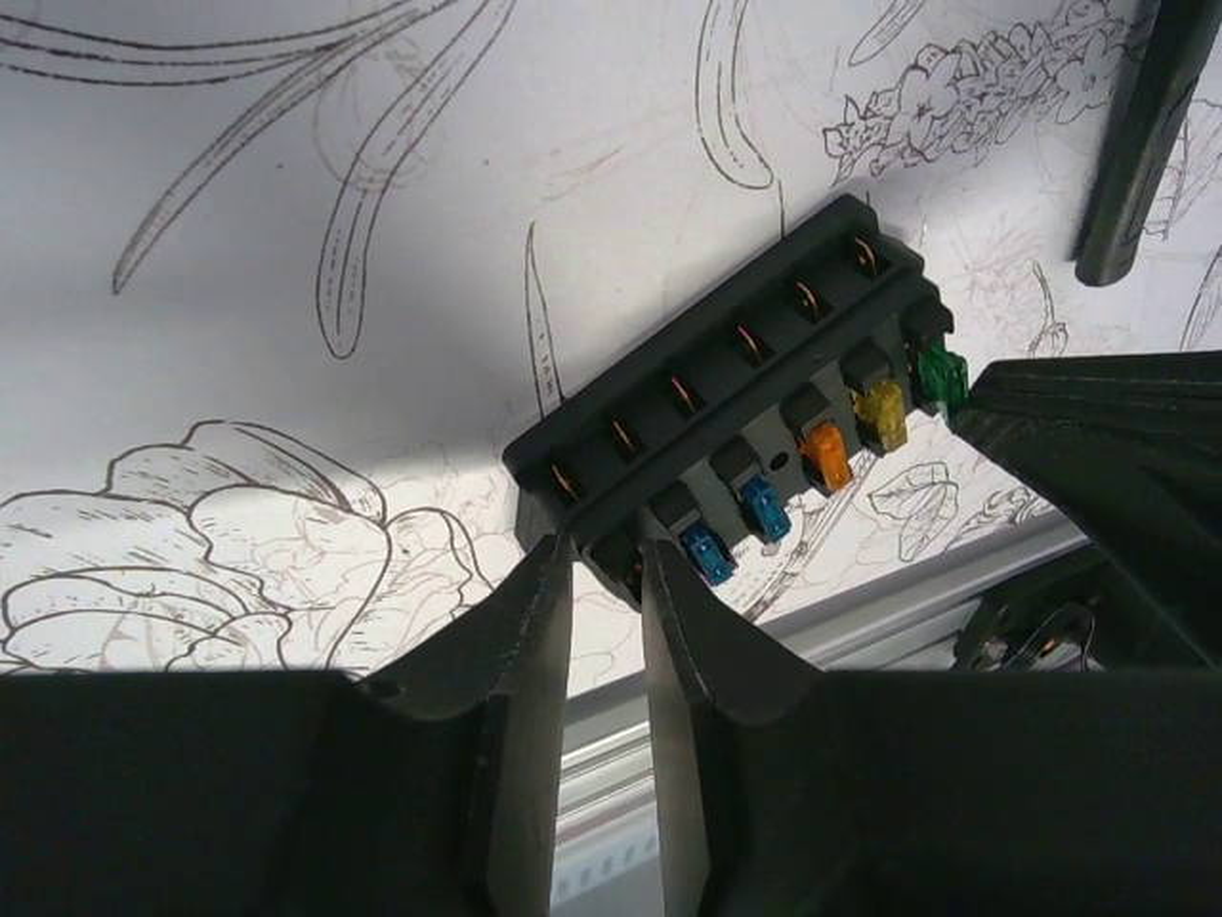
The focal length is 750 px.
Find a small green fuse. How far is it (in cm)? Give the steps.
Position in the image: (944, 371)
Endpoints: (926, 395), (962, 358)
Span in pixels = √((962 − 926)² + (395 − 358)²) = 52 px
Actual span ≈ 1.0 cm
Depth = focal length × actual span ÷ span in pixels = 750 × 1.0 ÷ 52 = 14.4 cm
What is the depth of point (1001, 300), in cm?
21.2
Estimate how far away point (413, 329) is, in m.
0.132
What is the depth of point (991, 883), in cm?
2.9
